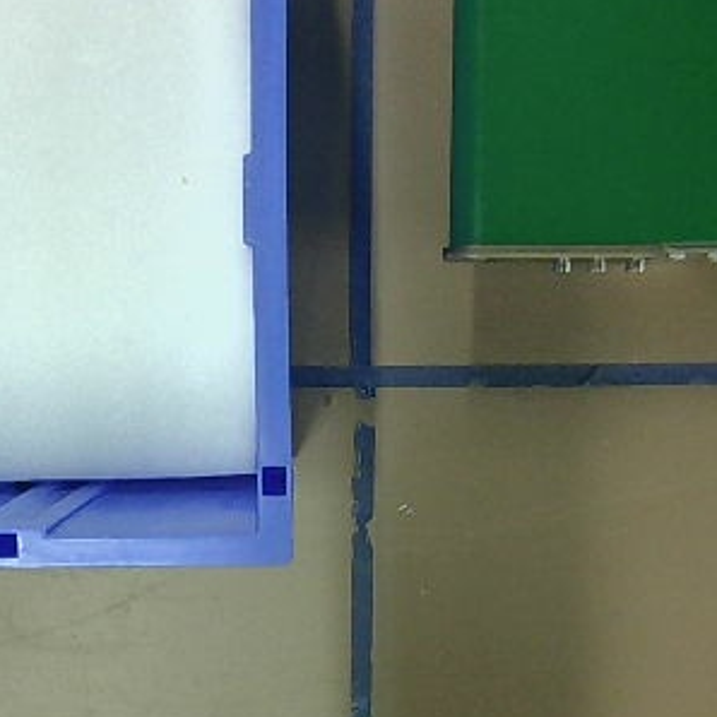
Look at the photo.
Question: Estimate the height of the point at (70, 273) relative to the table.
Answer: 2.9 centimeters

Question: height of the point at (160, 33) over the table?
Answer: 2.8 centimeters

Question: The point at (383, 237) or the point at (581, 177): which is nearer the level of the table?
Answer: The point at (383, 237)

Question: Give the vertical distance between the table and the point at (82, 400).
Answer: 3.0 centimeters

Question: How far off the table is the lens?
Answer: 51.7 centimeters

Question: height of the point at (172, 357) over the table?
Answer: 3.0 centimeters

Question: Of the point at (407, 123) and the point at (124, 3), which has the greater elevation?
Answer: The point at (124, 3)

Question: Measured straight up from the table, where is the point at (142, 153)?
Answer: 2.9 centimeters

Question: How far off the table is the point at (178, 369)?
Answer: 3.0 centimeters

